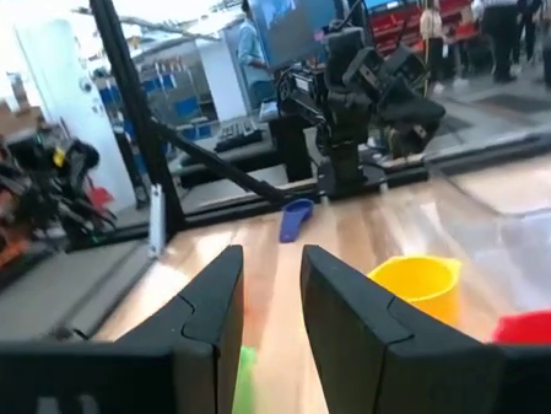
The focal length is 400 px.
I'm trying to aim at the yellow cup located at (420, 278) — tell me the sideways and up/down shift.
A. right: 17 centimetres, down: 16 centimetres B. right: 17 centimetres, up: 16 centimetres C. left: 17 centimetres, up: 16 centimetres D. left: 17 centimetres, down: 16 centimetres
A
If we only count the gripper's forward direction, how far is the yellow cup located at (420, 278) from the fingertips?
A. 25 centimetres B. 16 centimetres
A
